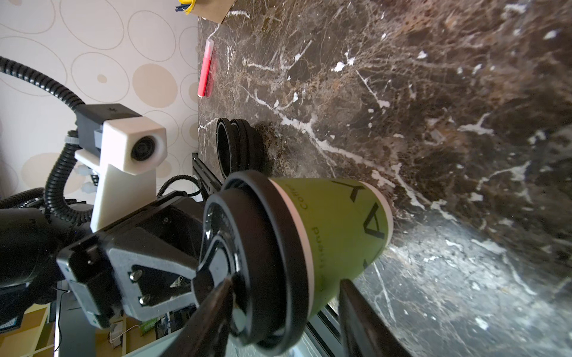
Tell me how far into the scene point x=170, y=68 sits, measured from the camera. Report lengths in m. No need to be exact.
0.56 m

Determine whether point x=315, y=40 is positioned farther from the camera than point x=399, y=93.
Yes

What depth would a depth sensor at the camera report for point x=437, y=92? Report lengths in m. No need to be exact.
0.12 m

